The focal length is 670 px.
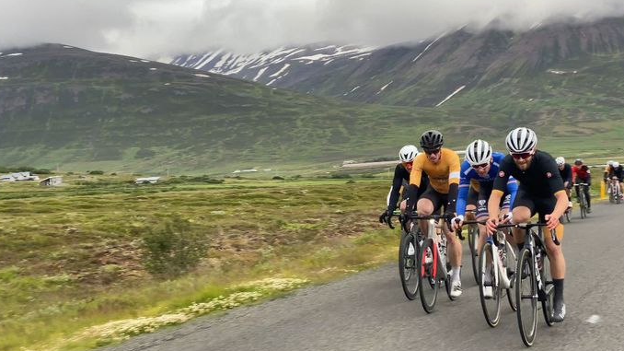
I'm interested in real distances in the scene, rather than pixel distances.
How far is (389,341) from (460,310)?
2.10m

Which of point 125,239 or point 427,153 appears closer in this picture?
point 427,153

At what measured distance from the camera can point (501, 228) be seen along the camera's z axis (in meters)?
9.15

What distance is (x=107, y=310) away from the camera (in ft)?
43.1

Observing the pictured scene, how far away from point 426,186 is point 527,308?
16.0 ft

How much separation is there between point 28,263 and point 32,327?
17.7 meters

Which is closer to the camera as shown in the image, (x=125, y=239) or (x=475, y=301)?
(x=475, y=301)

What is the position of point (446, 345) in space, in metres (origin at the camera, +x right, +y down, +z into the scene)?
(1.67, 2.11, 8.34)

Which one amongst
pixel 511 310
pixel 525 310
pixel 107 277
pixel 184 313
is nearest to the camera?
pixel 525 310

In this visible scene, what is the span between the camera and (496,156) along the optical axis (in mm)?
11895

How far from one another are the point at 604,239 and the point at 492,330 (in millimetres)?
10898

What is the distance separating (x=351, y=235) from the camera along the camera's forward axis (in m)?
30.2

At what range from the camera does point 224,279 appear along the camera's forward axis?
15.9 meters

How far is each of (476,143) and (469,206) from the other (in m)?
2.26

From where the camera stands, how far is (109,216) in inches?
1706

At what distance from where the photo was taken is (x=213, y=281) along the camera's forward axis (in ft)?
50.9

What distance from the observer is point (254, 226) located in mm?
37394

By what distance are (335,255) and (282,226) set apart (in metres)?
18.7

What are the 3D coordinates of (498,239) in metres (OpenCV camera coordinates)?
(2.53, 0.86, 9.13)

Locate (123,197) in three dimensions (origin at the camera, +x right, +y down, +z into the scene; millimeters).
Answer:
(-19060, 2240, 68414)

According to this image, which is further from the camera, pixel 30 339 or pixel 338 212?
pixel 338 212

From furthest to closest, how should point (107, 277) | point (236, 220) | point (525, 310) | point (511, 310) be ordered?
point (236, 220) > point (107, 277) > point (511, 310) > point (525, 310)

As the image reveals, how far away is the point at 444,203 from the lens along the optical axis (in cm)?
1236
